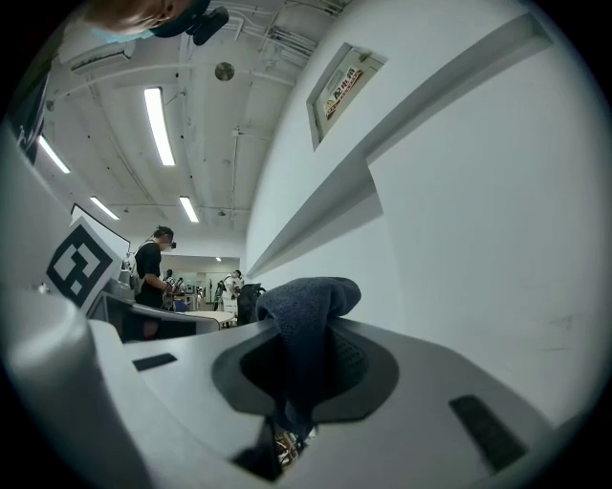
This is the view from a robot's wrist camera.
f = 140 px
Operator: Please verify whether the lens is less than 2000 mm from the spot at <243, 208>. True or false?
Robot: false
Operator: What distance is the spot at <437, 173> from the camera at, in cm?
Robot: about 22.3 cm
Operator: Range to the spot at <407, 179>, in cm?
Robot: about 28.5 cm
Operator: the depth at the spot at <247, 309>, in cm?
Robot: about 204.7 cm
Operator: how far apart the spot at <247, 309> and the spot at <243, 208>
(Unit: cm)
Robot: about 263.1 cm
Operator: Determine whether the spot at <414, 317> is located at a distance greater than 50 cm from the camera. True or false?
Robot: false
